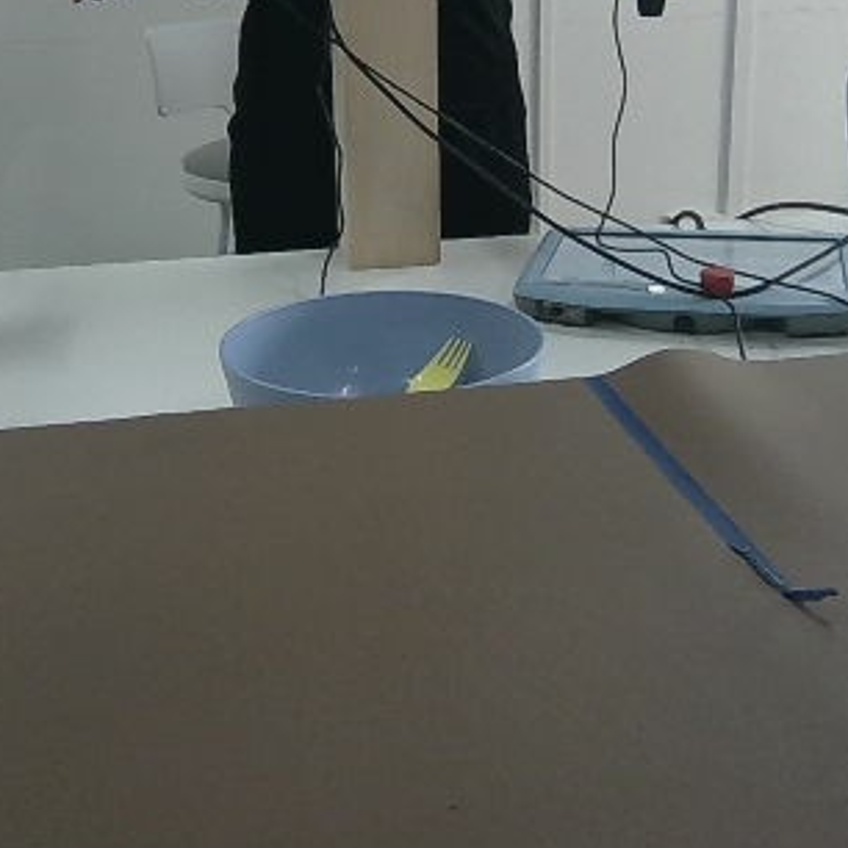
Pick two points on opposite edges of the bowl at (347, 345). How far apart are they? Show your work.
True span ≈ 19.5 cm
Opposite edges: (223, 357), (537, 328)
Apparent span = √((537 − 223)² + (357 − 328)²) = 315 px
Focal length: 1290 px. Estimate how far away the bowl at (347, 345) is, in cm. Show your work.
Distance from the camera = focal length × true span ÷ apparent span = 1290 × 19.5 ÷ 315 = 79.9 cm
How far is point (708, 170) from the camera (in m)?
2.73
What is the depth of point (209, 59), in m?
2.07
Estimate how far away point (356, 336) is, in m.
0.85
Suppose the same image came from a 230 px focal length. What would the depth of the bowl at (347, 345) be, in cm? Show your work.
Distance from the camera = focal length × true span ÷ apparent span = 230 × 19.5 ÷ 315 = 14.2 cm
